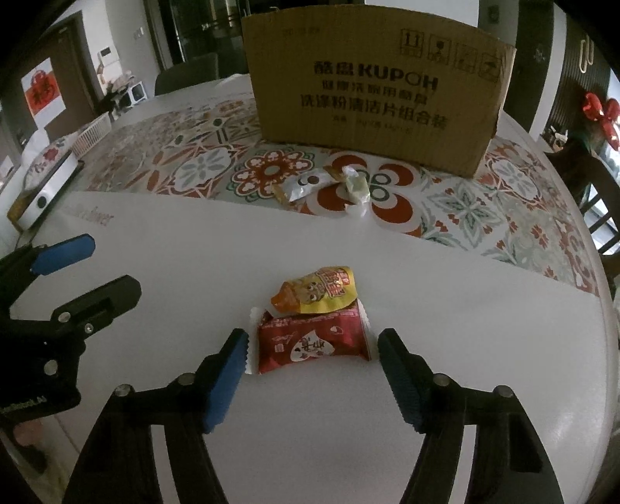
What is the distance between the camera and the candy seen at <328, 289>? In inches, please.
4.7 inches

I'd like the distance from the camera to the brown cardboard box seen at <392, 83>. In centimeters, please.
14.1 centimeters

